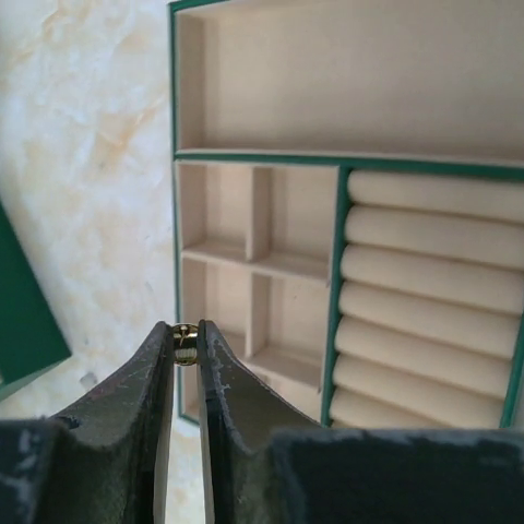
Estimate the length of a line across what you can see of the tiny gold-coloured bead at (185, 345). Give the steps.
Physical size ~ 1.2 cm
Edges: (185, 323), (185, 365)
Size in pixels = 365 - 323 = 42 px
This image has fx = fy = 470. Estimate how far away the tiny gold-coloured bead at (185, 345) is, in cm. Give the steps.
Depth = focal length * physical size / size in pixels = 470 * 1.2 / 42 = 13.4 cm
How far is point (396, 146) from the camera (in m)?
0.184
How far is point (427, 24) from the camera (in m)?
0.168
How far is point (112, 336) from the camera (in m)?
0.336
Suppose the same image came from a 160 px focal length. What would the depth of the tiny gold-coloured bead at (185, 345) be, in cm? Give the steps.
Depth = focal length * physical size / size in pixels = 160 * 1.2 / 42 = 4.6 cm
